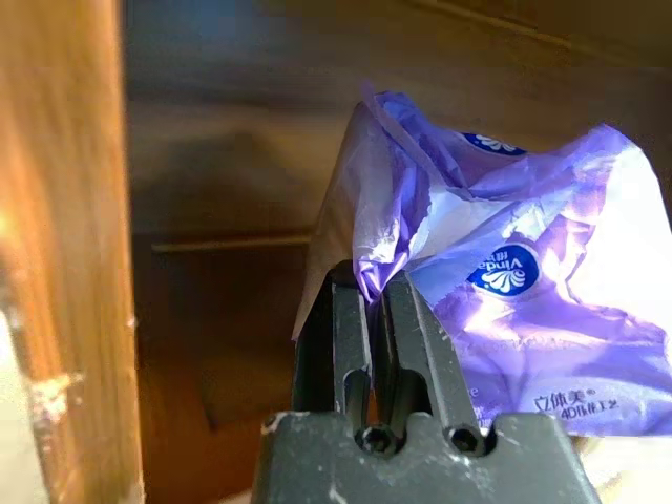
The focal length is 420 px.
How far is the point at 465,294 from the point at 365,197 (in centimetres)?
4.5

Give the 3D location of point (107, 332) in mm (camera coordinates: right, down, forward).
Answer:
(-37, 13, 66)

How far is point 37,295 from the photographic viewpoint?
77 millimetres

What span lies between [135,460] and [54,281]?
0.041 m

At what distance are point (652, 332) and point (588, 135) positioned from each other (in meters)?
0.067

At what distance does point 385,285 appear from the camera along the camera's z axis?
0.091m

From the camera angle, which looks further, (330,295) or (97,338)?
(330,295)

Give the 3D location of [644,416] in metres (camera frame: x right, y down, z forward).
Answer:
(0.084, 0.045, 0.109)

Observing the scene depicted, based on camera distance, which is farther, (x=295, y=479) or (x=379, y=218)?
(x=379, y=218)

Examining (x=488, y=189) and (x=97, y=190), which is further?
(x=488, y=189)

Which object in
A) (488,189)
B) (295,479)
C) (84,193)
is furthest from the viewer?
(488,189)

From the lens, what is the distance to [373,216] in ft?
0.320

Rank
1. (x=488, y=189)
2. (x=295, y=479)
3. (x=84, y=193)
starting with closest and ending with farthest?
1. (x=295, y=479)
2. (x=84, y=193)
3. (x=488, y=189)

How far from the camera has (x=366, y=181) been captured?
107 millimetres

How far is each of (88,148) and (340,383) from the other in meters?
0.062

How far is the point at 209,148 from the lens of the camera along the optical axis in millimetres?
278

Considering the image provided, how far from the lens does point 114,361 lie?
69 millimetres

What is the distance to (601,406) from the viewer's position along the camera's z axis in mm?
110

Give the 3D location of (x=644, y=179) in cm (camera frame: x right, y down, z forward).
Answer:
(10.3, -2.4, 13.3)

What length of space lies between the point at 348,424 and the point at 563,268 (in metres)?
0.094

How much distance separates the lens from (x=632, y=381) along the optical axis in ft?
0.369

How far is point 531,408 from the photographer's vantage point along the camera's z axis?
0.356ft

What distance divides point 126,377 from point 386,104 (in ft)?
0.362
